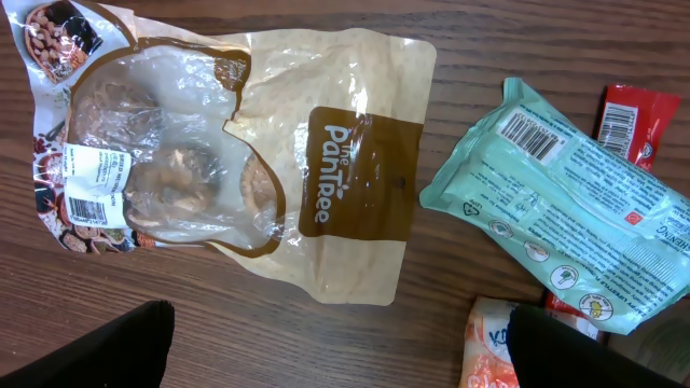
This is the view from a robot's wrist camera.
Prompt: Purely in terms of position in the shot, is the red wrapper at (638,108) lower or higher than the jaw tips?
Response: higher

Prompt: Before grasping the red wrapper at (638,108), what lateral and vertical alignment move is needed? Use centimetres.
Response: right: 15.2 centimeters, up: 3.7 centimeters

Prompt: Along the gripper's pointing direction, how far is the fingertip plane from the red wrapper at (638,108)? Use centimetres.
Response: 10.9 centimeters

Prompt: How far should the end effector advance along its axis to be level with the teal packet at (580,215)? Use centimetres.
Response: 7.6 centimeters

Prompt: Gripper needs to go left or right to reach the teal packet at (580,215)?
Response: right

